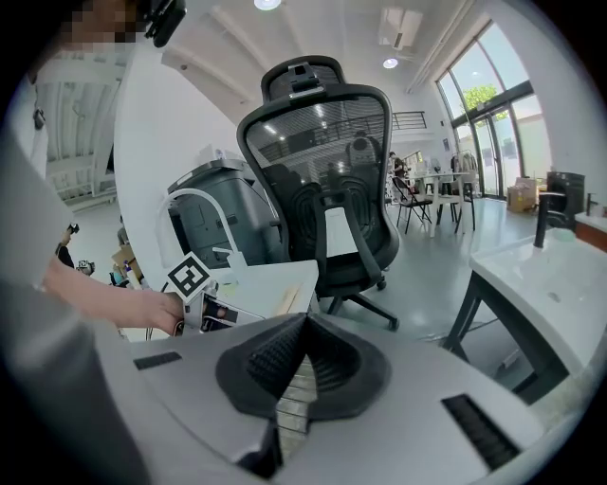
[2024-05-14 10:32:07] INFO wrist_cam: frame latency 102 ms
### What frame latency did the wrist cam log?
102 ms

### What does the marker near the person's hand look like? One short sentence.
It's a black and white square fiducial marker with a blocky pattern and a white border.

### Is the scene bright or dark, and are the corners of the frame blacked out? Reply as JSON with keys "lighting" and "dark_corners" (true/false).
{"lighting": "bright", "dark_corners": true}

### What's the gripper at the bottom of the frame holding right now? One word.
Nothing

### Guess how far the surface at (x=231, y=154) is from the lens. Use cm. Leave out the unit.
210.2

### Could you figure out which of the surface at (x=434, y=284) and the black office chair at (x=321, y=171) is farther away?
surface at (x=434, y=284)

